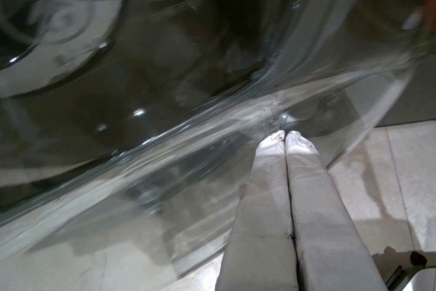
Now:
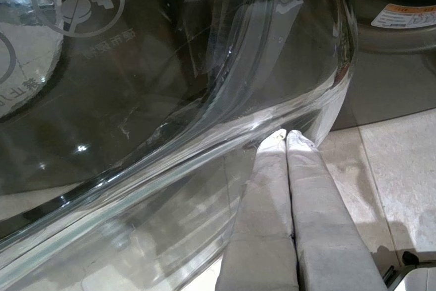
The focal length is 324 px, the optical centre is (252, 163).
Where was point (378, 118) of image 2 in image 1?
[407, 120]
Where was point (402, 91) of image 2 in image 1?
[435, 94]
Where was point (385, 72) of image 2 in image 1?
[419, 73]
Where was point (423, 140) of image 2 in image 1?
out of view
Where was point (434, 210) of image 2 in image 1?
out of view
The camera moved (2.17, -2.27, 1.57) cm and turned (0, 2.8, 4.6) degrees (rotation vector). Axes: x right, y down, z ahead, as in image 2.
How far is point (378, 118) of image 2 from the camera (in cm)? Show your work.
Match in image 1: (407, 120)
Lens distortion: small
Corrected for the turn = (407, 120) rotated by (0, -2.8, -4.6) degrees = (384, 110)
Parallax in y = 110 − 118 = -8 px, too small to triangulate
Depth by eye ≈ 76.8 cm
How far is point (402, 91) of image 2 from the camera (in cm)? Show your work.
Match in image 1: (435, 94)
Lens distortion: small
Corrected for the turn = (435, 94) rotated by (0, -2.8, -4.6) degrees = (409, 82)
Parallax in y = 82 − 91 = -9 px, too small to triangulate
Depth by eye ≈ 66.4 cm
